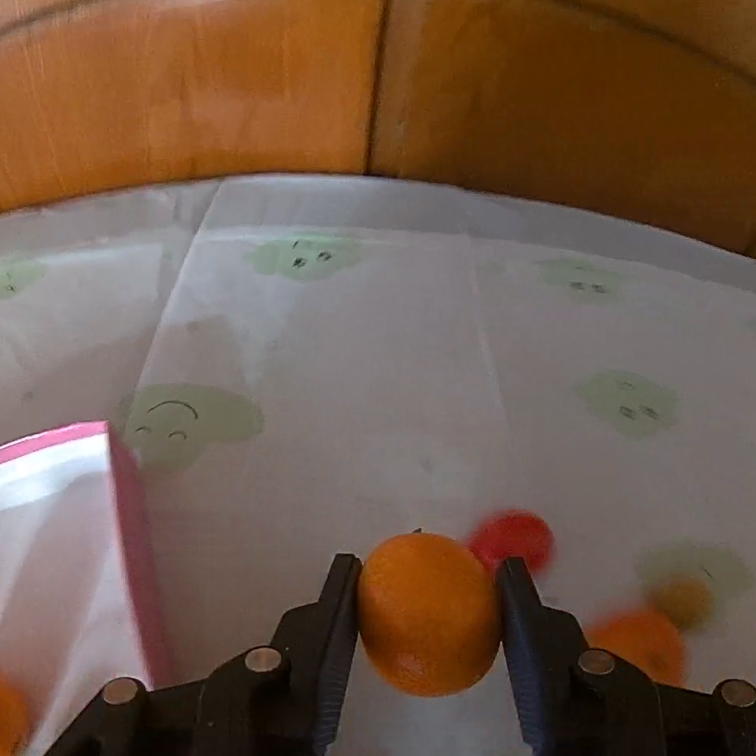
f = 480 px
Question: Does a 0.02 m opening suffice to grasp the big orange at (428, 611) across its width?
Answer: no

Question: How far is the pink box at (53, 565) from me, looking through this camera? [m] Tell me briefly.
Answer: 0.138 m, roughly.

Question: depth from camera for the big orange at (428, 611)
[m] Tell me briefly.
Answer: 0.098 m.

